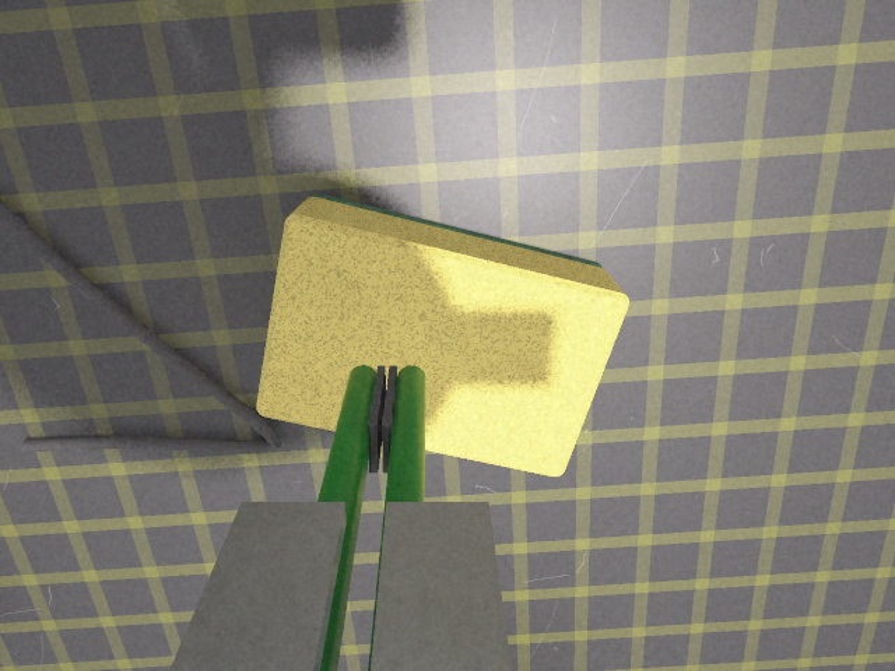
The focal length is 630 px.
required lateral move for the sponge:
right
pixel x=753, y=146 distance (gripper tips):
15.3 cm
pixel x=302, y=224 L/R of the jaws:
left
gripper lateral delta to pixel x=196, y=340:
left 7.9 cm
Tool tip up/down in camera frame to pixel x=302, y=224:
up
